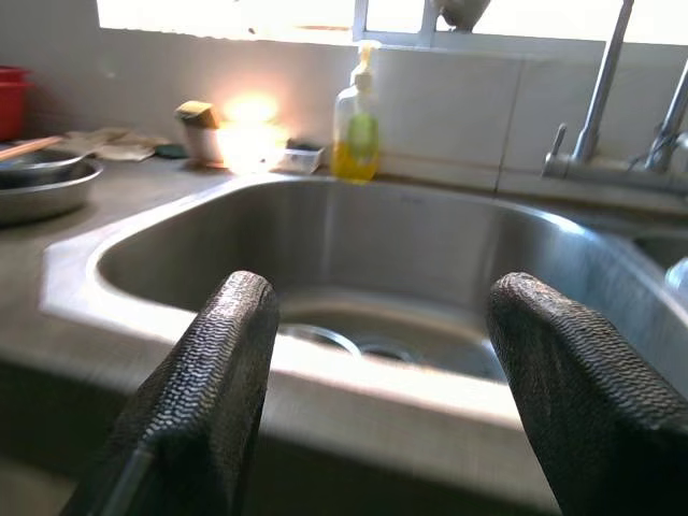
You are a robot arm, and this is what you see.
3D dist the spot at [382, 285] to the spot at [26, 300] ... 49 centimetres.
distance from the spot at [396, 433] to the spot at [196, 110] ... 57 centimetres.
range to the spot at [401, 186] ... 64 centimetres.
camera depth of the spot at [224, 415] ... 6 centimetres.
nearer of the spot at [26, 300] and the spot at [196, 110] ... The spot at [26, 300].
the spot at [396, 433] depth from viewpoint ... 17 centimetres.
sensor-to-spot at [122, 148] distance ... 70 centimetres.
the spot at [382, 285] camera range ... 67 centimetres.
